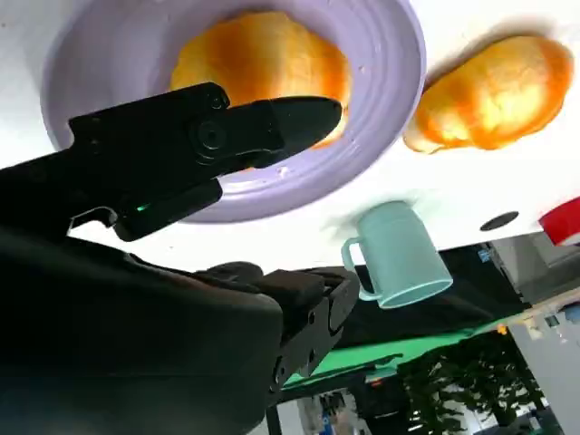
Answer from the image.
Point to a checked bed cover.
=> no checked bed cover visible
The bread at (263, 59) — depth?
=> about 145 millimetres
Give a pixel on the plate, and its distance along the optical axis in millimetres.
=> (381, 109), 226 millimetres
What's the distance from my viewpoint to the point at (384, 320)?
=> about 831 millimetres
